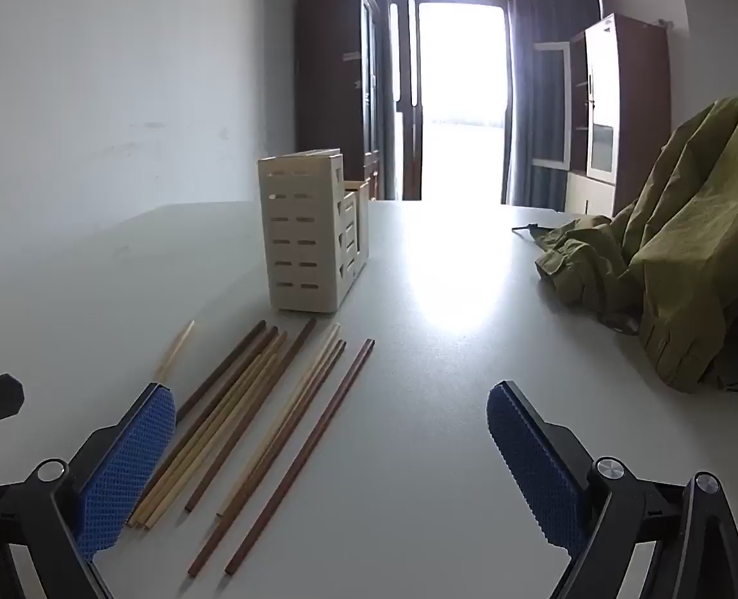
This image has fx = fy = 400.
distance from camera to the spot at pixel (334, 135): 2319 mm
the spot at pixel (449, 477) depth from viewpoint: 223 mm
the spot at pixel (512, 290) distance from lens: 495 mm
